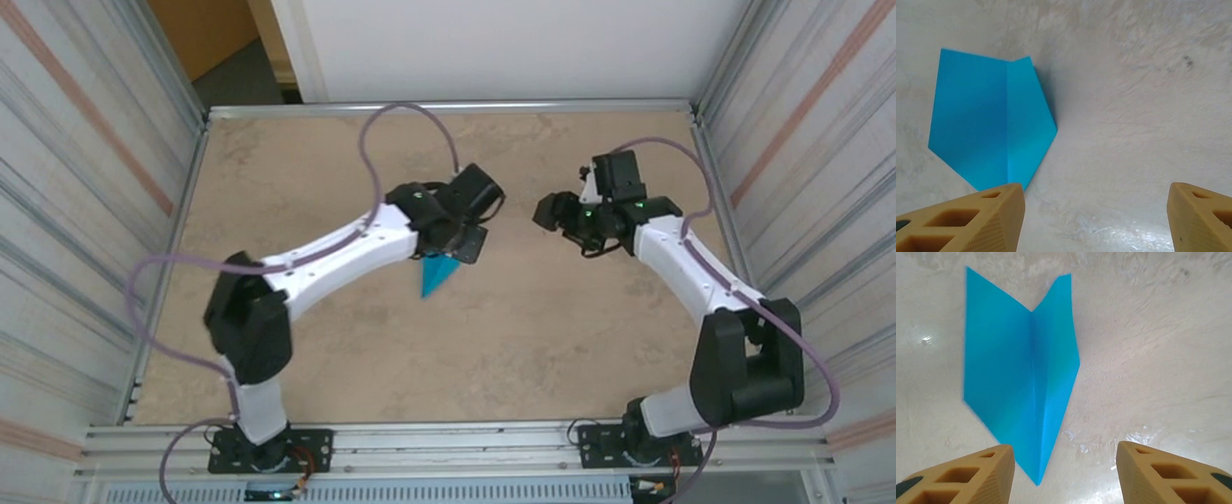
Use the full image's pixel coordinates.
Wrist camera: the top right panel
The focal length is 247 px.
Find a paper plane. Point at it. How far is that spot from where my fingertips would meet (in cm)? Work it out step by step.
Where the fingertips would meet: pixel (1096, 194), depth ~ 9.4 cm
Paper plane: pixel (989, 119), depth ~ 27.2 cm
Ahead = object depth - fingertip depth = 27.2 - 9.4 = 17.8 cm
Right of the fingertips ~ -11.7 cm
Down from the fingertips ~ -1.8 cm
Straight-line distance = sqrt(ahead**2 + right**2 + down**2) = sqrt(17.8**2 + (-11.7)**2 + (-1.8)**2) = 21.4 cm
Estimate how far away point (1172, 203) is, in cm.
9.0
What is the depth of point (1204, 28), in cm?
19.0
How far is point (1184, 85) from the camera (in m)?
0.200
